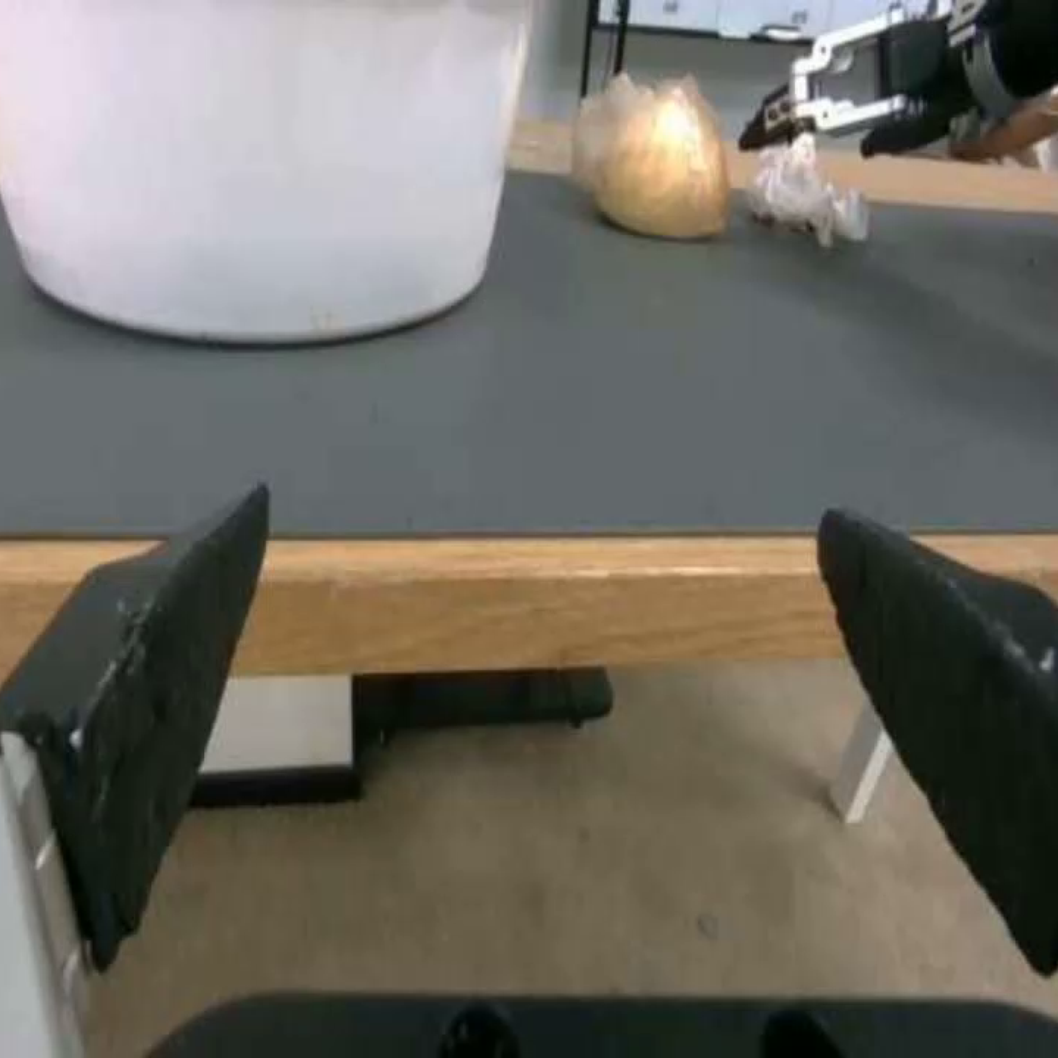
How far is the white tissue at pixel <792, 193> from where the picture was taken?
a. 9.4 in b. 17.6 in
b. 17.6 in
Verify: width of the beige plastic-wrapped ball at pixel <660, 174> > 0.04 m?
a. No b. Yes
b. Yes
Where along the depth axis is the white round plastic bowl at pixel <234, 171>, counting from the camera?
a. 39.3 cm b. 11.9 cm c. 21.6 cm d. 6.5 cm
c. 21.6 cm
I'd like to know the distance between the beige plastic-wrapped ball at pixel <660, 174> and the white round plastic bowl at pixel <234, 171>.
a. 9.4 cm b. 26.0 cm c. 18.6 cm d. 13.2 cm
b. 26.0 cm
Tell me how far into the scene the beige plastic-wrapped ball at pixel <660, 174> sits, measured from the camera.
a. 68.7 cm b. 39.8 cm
b. 39.8 cm
